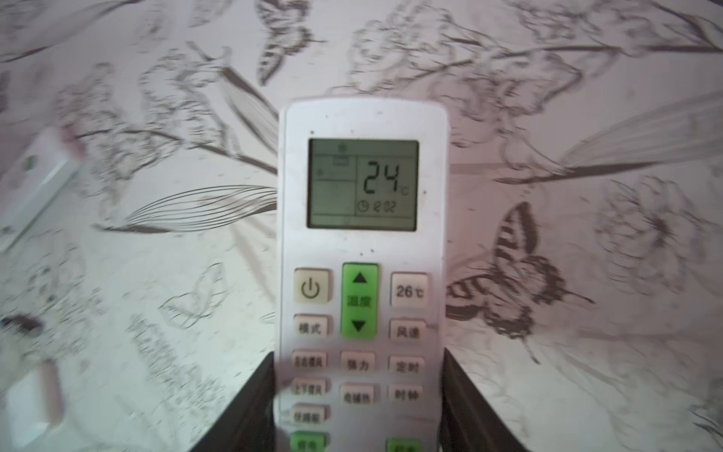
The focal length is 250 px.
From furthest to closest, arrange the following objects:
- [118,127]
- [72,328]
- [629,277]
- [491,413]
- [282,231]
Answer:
[118,127] > [72,328] > [629,277] > [282,231] > [491,413]

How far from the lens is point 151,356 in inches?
8.25

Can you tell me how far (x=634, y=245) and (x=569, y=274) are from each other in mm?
38

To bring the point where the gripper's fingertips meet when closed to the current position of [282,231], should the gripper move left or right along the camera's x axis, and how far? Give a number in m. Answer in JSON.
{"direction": "left", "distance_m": 0.022}

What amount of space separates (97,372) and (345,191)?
0.292 metres

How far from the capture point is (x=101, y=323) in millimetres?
227

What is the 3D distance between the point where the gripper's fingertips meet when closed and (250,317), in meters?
0.129

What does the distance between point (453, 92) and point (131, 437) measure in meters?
0.354

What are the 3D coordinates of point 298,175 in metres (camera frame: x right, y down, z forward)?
(-0.018, -0.013, 0.080)

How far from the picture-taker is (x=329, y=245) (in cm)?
8.0

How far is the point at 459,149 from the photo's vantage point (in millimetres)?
180

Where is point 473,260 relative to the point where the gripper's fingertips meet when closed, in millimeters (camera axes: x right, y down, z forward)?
(78, -26, 72)

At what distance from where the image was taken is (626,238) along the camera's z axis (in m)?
0.149

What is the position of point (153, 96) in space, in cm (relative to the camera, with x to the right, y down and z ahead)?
(-20.5, -11.8, 25.9)

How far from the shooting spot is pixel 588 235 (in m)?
0.154

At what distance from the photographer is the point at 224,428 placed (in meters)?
0.060

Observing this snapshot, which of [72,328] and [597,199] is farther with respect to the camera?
[72,328]

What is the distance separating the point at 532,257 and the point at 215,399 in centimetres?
24.1

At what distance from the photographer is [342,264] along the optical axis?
0.262ft

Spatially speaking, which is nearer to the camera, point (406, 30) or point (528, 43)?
point (528, 43)

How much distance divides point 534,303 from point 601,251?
0.048 meters

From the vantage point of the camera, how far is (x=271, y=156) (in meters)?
0.215

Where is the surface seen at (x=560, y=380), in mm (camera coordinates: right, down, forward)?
(118, 86, 145)

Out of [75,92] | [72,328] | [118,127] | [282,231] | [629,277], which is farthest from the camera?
[75,92]

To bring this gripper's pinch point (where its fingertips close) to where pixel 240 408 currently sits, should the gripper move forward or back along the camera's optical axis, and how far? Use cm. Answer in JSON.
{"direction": "back", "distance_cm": 2.8}

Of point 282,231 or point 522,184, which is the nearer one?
point 282,231

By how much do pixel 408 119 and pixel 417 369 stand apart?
0.073 meters
